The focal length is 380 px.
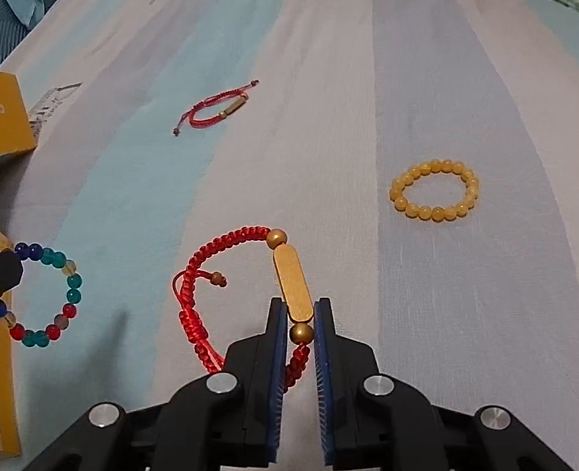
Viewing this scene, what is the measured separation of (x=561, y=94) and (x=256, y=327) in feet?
1.307

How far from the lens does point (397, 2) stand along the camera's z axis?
0.499 m

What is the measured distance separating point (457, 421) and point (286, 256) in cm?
8.4

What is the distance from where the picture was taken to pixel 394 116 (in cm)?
33.5

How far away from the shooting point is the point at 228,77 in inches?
17.08

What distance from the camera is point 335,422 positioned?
6.9cm

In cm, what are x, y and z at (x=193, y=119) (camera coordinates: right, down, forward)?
(-10.5, -12.4, 38.5)

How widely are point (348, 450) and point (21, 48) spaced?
114.3cm

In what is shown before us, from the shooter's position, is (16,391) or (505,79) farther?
(505,79)

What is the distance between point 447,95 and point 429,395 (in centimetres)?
29.0

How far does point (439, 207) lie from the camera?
26.1cm

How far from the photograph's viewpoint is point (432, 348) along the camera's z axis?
0.213 meters

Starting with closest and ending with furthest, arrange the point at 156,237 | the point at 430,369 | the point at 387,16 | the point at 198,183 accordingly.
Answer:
the point at 430,369, the point at 156,237, the point at 198,183, the point at 387,16

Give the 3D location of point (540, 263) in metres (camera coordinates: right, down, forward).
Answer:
(0.177, 0.022, 0.225)

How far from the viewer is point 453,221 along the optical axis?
25.8 cm

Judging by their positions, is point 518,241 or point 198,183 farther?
point 198,183

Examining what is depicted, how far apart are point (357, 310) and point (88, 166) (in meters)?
0.334

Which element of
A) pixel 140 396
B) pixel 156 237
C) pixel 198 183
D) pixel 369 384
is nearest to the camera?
pixel 369 384

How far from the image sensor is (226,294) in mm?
260

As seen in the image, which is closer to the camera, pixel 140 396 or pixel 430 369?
pixel 430 369

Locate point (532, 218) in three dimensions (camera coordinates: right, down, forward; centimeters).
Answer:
(18.4, -1.1, 24.5)

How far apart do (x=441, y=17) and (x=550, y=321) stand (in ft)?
1.502

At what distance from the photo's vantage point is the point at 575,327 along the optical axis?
0.194 meters
